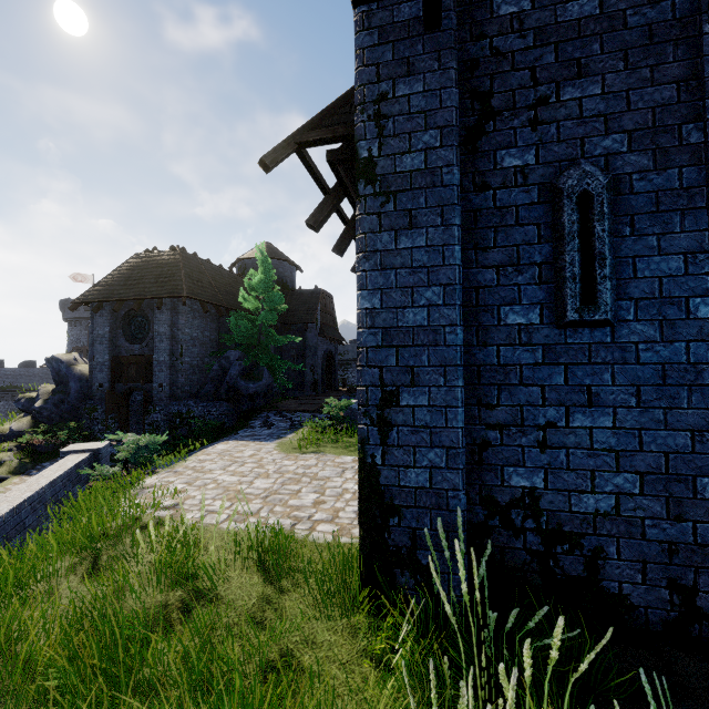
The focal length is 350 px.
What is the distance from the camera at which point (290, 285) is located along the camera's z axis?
32.4m

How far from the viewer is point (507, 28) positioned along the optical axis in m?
3.42

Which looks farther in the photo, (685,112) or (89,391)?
(89,391)

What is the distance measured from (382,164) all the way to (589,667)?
4.48m

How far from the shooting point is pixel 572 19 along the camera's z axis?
329 centimetres

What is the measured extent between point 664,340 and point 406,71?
3411 millimetres

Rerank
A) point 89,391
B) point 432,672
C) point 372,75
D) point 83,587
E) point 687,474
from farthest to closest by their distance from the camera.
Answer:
point 89,391
point 83,587
point 372,75
point 687,474
point 432,672

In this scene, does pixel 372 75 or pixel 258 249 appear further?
pixel 258 249

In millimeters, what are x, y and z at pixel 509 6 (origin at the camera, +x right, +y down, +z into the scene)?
(1492, -3363, 3422)

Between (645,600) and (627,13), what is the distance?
16.9 ft

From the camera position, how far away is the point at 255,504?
19.7 ft

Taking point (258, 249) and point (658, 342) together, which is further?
point (258, 249)

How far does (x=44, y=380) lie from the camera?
44.5 meters

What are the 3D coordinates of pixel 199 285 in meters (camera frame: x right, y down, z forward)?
(-8.60, -3.85, 19.72)

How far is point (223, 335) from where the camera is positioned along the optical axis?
764 inches

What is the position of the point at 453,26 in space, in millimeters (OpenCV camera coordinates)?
(935, -3098, 3344)

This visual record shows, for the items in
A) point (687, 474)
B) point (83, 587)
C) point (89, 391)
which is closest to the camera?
point (687, 474)

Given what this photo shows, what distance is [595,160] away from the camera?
10.5ft

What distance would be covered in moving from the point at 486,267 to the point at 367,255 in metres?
1.15

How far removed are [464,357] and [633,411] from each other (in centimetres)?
147

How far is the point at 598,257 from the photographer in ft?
10.2

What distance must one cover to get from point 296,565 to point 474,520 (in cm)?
215

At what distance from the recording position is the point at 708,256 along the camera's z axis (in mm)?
2986
